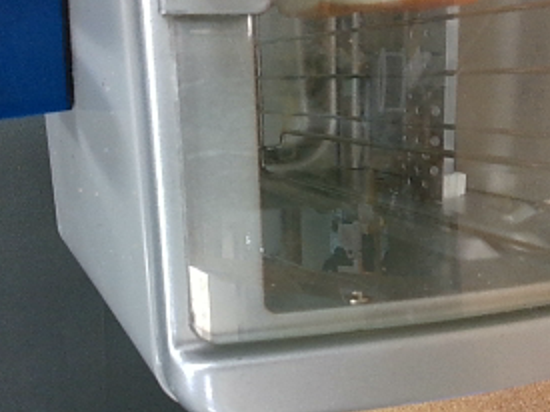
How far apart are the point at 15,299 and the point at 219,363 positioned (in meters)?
0.484

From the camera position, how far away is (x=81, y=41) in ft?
0.595

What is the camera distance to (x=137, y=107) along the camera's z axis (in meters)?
0.142

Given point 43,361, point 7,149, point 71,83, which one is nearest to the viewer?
point 71,83

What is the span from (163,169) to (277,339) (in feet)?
0.160

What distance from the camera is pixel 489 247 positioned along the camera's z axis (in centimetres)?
19.6

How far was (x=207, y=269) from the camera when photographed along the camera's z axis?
142mm

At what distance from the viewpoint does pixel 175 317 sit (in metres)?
0.144

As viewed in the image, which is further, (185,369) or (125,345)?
(125,345)

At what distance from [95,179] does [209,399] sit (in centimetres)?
8.6

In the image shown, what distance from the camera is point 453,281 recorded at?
0.556ft

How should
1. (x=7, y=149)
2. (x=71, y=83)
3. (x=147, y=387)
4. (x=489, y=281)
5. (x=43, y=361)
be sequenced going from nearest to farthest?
(x=489, y=281), (x=71, y=83), (x=7, y=149), (x=43, y=361), (x=147, y=387)

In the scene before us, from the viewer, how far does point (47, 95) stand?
0.644 feet

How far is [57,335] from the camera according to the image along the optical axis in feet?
1.970

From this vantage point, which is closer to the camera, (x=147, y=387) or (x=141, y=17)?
(x=141, y=17)

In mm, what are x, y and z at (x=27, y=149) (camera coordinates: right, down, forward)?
(-210, -48, 528)

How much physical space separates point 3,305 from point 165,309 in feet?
1.572

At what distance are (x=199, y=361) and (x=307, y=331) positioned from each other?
27 mm

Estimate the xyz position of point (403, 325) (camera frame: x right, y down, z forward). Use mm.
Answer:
(33, 30, 155)

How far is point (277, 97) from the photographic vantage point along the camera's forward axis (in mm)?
342

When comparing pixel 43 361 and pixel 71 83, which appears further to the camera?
pixel 43 361

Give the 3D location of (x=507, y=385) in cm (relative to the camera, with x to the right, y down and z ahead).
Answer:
(6.1, 4.7, 15.9)

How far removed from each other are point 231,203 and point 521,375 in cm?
9.0
